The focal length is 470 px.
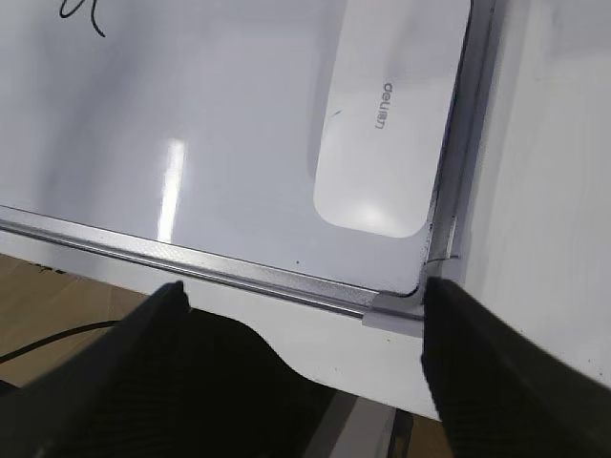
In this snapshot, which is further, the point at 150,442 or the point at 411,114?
the point at 411,114

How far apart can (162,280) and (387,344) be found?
155 mm

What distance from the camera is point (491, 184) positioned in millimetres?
261

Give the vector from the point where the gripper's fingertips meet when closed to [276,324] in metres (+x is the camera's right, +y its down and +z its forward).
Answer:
(-0.019, 0.048, 0.183)

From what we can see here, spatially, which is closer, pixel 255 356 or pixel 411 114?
pixel 411 114

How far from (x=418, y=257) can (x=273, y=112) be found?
0.401ft

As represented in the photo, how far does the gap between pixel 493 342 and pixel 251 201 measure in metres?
0.220

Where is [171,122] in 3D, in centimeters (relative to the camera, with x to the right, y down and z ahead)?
(-8.9, -5.8, 30.8)

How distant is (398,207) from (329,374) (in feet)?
0.403

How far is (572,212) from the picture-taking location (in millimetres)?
248

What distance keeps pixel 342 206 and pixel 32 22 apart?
27.1 centimetres

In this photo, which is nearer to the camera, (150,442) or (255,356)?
(150,442)

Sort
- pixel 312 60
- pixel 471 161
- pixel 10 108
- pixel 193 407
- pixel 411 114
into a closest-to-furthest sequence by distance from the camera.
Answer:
pixel 411 114, pixel 471 161, pixel 312 60, pixel 193 407, pixel 10 108

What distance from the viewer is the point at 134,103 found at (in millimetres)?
316

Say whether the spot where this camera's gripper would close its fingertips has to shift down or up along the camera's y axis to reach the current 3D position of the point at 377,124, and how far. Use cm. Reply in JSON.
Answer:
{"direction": "up", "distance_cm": 6.9}

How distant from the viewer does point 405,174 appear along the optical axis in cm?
23.5

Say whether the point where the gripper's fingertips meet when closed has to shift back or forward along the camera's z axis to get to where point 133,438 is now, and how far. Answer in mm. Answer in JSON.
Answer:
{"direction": "back", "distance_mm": 34}

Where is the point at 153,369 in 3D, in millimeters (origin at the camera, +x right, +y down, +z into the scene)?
(-32, 32, 97)

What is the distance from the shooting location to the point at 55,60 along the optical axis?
0.335 metres

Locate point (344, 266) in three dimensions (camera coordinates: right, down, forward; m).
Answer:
(0.022, 0.033, 0.277)

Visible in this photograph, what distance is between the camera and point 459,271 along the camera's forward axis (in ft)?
0.826

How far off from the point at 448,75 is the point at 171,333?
18.1 centimetres

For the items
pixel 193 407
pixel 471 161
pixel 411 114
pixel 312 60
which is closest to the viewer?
pixel 411 114

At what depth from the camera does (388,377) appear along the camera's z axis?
283mm

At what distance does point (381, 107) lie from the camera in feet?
0.769

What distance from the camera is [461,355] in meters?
0.095

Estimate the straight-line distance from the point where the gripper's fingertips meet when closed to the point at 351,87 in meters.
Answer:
0.149
